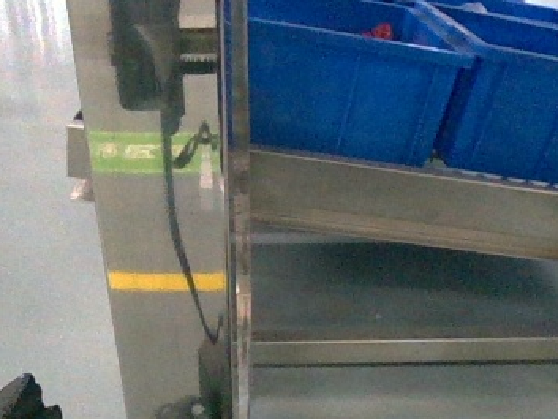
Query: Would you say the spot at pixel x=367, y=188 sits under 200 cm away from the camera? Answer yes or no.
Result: yes
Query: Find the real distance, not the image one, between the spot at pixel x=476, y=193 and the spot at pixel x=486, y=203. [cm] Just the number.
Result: 2.2
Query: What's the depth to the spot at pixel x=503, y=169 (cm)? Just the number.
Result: 91.6
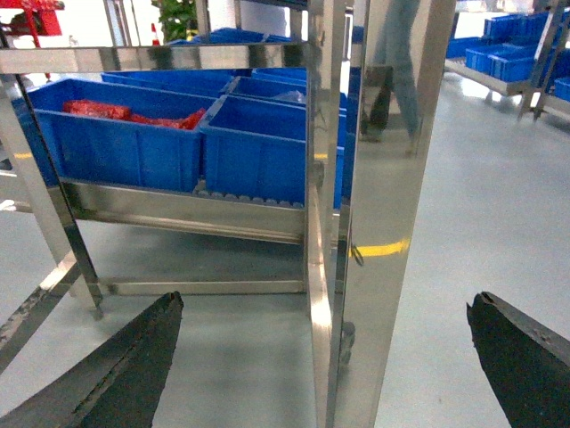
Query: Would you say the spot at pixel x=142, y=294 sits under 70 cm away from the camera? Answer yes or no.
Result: no
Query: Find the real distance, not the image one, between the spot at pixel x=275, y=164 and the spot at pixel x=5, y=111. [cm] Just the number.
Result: 54.8
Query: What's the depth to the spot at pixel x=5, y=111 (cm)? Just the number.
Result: 65.0
